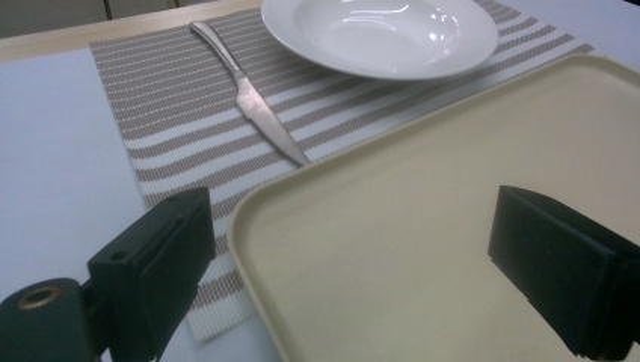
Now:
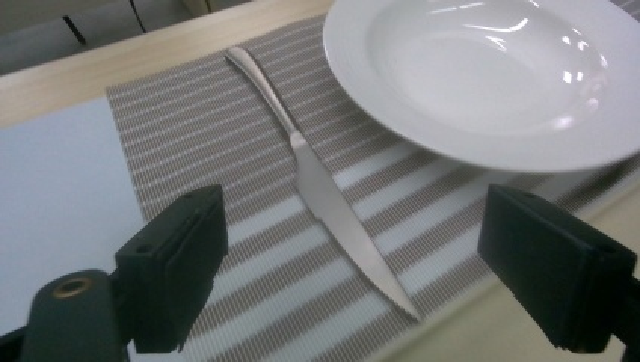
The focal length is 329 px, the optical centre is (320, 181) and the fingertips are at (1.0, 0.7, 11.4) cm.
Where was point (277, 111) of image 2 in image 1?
[226, 59]
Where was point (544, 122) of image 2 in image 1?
[416, 62]
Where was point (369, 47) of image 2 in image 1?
[296, 17]
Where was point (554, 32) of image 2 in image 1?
[425, 13]
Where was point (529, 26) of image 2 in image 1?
[409, 10]
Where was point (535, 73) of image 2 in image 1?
[413, 38]
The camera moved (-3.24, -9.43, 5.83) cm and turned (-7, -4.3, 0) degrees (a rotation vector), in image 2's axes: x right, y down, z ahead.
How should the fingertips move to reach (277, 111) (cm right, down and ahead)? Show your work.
Match in image 1: (226, 59)
Lens distortion: small
Without the rotation = (226, 59) rotated by (7, 4.3, 0) degrees = (248, 14)
Parallax in y = 14 - 111 = -97 px
Pixels from centre = 14 - 181 = -167 px
Depth = (focal length * move down - pixels from centre * move ahead) / parallax = (329 * (-9.43) - (-167) * 5.83) / (-97) = (-3102.47 - (-973.61)) / (-97) = -2128.86 / (-97) = 21.9 cm
Right of the camera = (x - centre x) * depth / focal length = (277 - 320) * 21.9 / 329 = -2.9 cm
Down from the camera = (y - centre y) * depth / focal length = (111 - 181) * 21.9 / 329 = -4.7 cm
Offset = (right, down, depth) - fingertips = (-2.9, -4.7, 21.9) - (1.0, 0.7, 11.4) = (-3.9, -5.4, 10.5) cm
Would closing now pinch that exact spot? no
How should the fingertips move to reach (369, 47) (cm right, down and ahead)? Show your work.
Match in image 1: (296, 17)
Lens distortion: small
Without the rotation = (296, 17) rotated by (7, 4.3, 0) degrees = (320, -36)
Parallax in y = -36 - 47 = -83 px
Pixels from centre = -36 - 181 = -217 px
Depth = (focal length * move down - pixels from centre * move ahead) / parallax = (329 * (-9.43) - (-217) * 5.83) / (-83) = (-3102.47 - (-1265.11)) / (-83) = -1837.36 / (-83) = 22.1 cm
Right of the camera = (x - centre x) * depth / focal length = (369 - 320) * 22.1 / 329 = 3.3 cm
Down from the camera = (y - centre y) * depth / focal length = (47 - 181) * 22.1 / 329 = -9.0 cm
Offset = (right, down, depth) - fingertips = (3.3, -9.0, 22.1) - (1.0, 0.7, 11.4) = (2.3, -9.7, 10.7) cm
Would closing now pinch that exact spot? no
